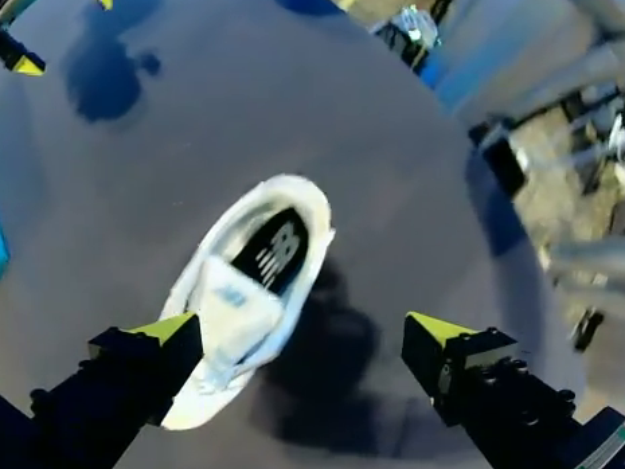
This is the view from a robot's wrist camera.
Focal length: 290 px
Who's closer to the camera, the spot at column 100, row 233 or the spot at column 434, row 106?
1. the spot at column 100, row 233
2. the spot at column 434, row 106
1
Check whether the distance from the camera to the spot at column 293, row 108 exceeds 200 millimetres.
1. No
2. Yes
2
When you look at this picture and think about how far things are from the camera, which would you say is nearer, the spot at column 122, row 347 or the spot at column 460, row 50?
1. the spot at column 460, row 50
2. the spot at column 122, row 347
2
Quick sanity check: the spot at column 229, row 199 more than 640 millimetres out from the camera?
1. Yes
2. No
2
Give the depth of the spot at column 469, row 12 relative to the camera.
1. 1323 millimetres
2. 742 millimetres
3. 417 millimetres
3
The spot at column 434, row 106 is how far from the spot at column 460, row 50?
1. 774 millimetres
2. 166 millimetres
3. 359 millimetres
3
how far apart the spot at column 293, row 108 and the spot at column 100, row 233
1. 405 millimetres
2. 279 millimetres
2
